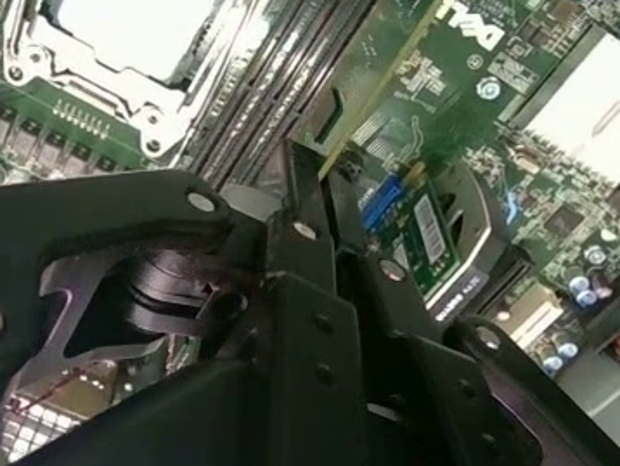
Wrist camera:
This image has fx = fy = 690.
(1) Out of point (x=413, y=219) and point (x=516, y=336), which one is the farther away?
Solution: point (x=516, y=336)
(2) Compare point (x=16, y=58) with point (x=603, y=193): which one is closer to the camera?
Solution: point (x=16, y=58)
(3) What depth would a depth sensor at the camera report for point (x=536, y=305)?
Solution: 11.3 inches
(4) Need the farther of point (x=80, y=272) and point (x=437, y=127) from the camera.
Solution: point (x=437, y=127)
